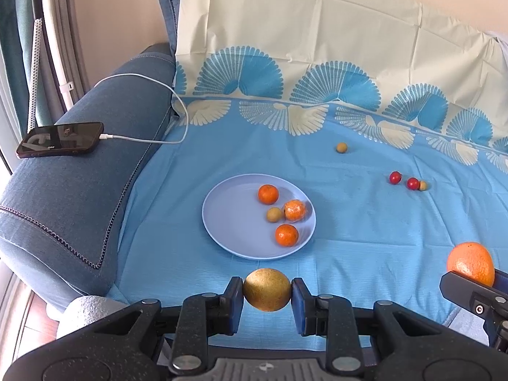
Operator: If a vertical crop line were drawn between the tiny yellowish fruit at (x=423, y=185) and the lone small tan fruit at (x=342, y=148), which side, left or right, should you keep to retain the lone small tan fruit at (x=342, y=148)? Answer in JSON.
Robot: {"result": "left"}
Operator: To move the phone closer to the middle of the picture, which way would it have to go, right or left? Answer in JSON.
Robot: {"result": "right"}
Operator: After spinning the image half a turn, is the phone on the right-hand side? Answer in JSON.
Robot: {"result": "yes"}
